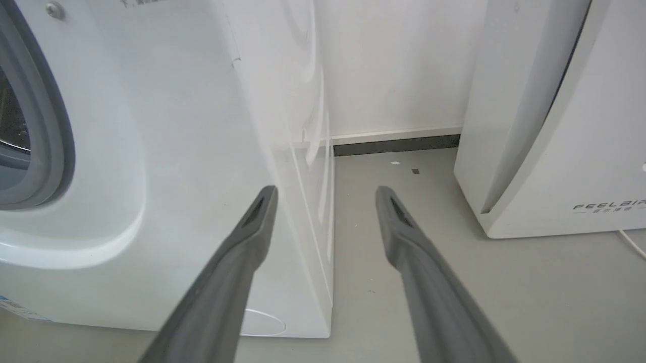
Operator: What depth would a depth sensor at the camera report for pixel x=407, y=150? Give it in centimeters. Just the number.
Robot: 74.2
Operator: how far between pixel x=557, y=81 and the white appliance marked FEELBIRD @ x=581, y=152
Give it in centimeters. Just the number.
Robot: 10.2
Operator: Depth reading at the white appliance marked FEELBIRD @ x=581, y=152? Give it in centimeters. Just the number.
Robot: 31.9
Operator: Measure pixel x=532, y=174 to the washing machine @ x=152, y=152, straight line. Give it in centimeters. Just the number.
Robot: 46.1
